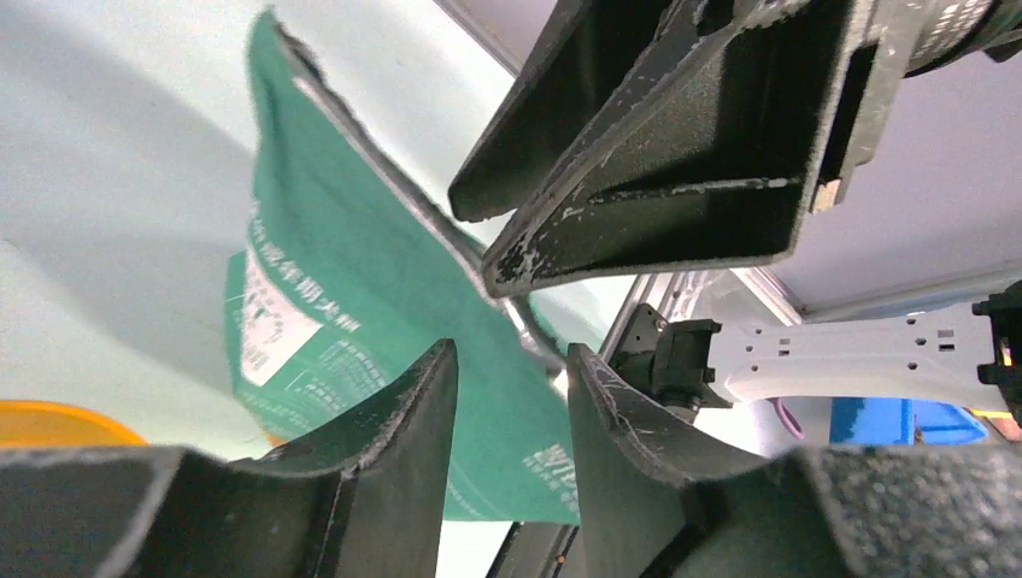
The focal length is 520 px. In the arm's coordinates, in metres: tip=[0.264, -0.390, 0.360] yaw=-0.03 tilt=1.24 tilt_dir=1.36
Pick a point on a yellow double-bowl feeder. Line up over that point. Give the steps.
Yellow double-bowl feeder: pixel (40, 424)
Where the gripper would land: (506, 351)
Gap right in the picture ≈ -0.183 m
Gap up in the picture ≈ -0.006 m
Picture right, in the arm's axes = (cos(yaw), sin(yaw)) = (cos(-0.03), sin(-0.03)) = (1.000, -0.030)
Picture up, in the arm's axes = (-sin(yaw), cos(yaw)) = (0.030, 1.000)
Move = gap right × picture right + gap up × picture up = -0.183 × (1.000, -0.030) + (-0.006) × (0.030, 1.000) = (-0.183, -0.001) m
New position = tip + move = (0.264, -0.390) + (-0.183, -0.001) = (0.081, -0.391) m
Length of the move = √((-0.183)² + (-0.001)²) = 0.183 m
Lined up already (within 0.02 m)? 0.183 ≥ 0.02, so no
